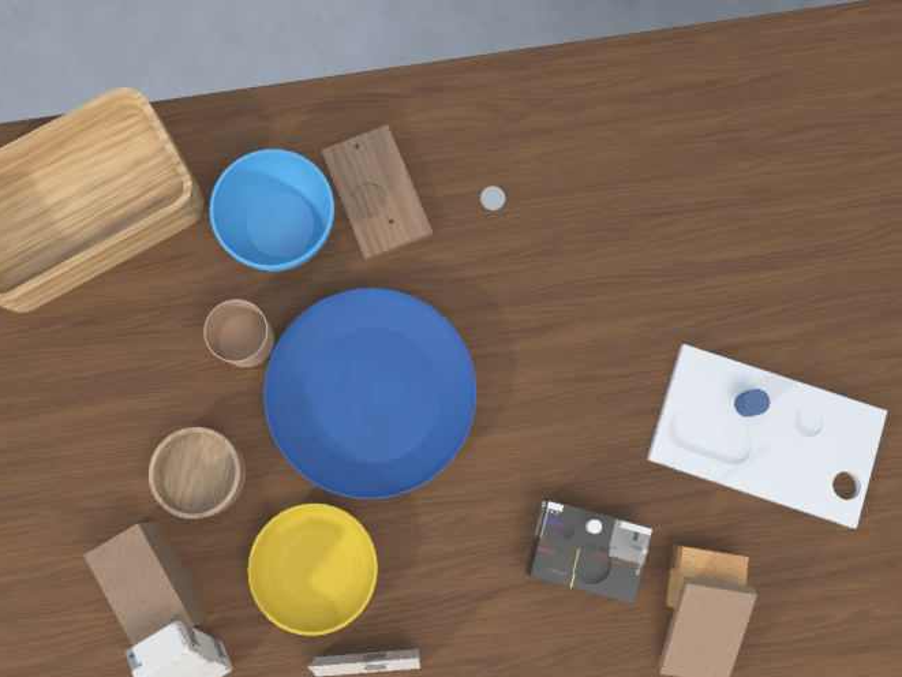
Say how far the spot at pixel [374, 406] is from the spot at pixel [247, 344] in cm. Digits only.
13.4
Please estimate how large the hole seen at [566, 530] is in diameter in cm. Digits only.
1.4
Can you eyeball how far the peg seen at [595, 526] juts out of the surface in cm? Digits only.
1.3
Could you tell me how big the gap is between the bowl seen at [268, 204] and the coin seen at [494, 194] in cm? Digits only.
14.5
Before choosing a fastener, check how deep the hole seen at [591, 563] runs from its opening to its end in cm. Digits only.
0.6
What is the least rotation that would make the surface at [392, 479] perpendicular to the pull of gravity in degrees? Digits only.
33
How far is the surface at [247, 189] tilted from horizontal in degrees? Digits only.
58
